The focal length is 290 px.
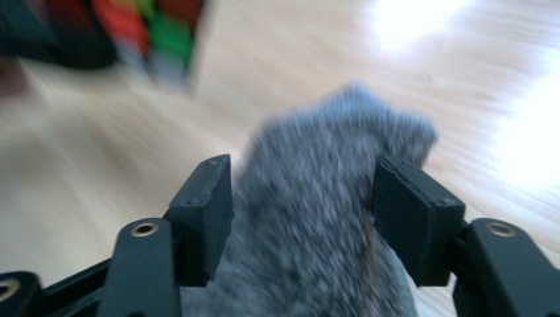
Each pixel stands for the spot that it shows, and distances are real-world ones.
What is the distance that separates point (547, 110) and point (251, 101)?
23.3cm

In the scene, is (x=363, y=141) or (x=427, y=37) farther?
(x=427, y=37)

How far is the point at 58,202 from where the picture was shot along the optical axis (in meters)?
0.207

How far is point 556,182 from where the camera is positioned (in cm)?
17.4

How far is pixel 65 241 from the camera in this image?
0.185 m

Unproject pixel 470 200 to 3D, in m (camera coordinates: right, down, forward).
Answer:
(0.116, 0.025, 0.173)

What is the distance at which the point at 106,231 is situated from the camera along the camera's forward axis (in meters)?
0.187

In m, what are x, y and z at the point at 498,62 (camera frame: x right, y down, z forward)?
(0.201, -0.087, 0.260)

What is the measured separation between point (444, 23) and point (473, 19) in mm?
32

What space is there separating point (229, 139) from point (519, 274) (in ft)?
0.662

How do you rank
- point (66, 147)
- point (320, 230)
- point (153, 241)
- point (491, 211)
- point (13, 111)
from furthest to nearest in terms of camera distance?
point (13, 111) → point (66, 147) → point (491, 211) → point (320, 230) → point (153, 241)

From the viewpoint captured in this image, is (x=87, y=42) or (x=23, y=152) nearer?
(x=87, y=42)

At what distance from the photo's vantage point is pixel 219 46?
0.340 m

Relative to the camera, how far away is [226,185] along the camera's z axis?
9.3cm

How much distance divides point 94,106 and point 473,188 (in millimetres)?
333

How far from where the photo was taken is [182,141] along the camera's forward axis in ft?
0.774

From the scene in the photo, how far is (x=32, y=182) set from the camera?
0.735ft
